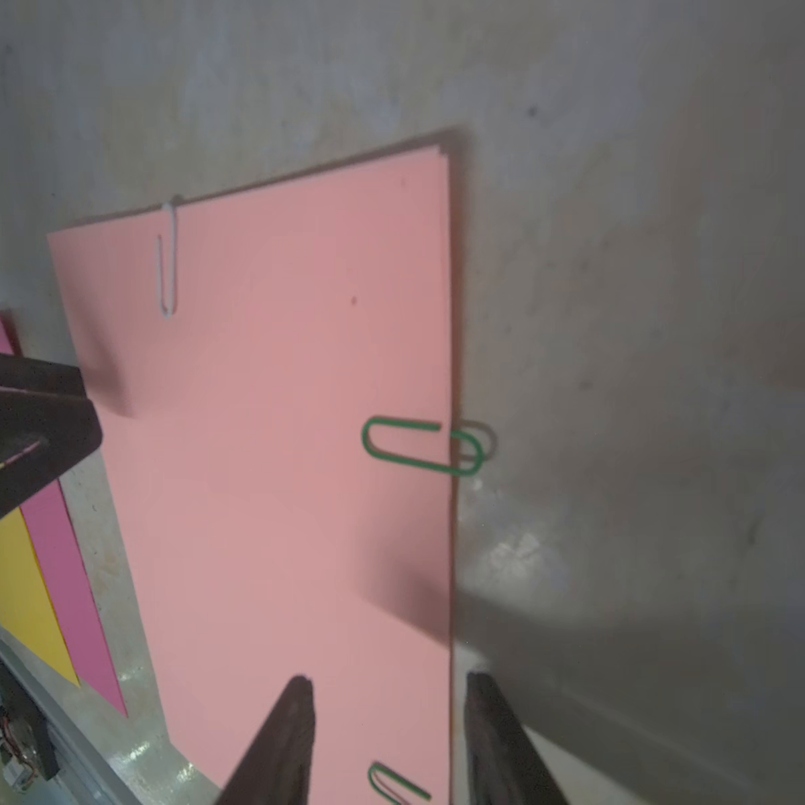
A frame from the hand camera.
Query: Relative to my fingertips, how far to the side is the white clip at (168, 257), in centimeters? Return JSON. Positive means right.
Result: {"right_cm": -5.9}
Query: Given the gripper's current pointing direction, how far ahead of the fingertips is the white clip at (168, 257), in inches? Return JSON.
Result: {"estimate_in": 2.4}
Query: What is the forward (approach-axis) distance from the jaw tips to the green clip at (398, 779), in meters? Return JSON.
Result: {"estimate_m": 0.006}
